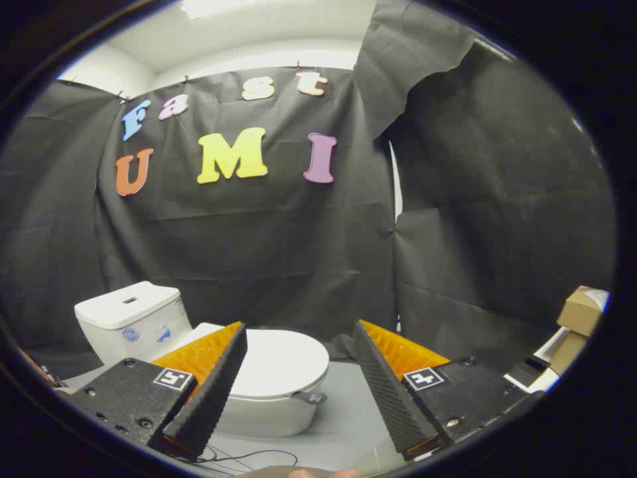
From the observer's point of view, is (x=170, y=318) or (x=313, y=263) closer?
(x=170, y=318)

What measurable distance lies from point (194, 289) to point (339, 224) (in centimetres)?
93.3

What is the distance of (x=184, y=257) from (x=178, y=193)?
1.383ft

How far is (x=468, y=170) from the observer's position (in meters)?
0.553

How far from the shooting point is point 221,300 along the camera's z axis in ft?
3.554

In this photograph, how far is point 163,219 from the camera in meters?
0.982

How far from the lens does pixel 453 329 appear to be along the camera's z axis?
61.0cm

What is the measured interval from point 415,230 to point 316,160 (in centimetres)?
64.2

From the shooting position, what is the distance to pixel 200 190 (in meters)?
0.998

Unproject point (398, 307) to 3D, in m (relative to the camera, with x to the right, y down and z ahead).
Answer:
(0.432, 0.415, 1.030)

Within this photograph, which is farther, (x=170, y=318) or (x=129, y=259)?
(x=129, y=259)

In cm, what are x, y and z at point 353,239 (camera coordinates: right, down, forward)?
(18.3, 0.6, 111.4)

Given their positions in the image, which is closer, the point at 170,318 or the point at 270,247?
the point at 170,318

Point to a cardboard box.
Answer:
(579,312)

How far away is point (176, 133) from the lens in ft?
3.061

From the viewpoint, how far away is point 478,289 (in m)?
0.545

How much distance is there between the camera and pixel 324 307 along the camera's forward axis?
116.9cm

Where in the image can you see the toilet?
(264,405)

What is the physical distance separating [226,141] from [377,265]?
1126mm

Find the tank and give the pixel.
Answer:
(128, 318)

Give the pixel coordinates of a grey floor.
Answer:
(350,418)
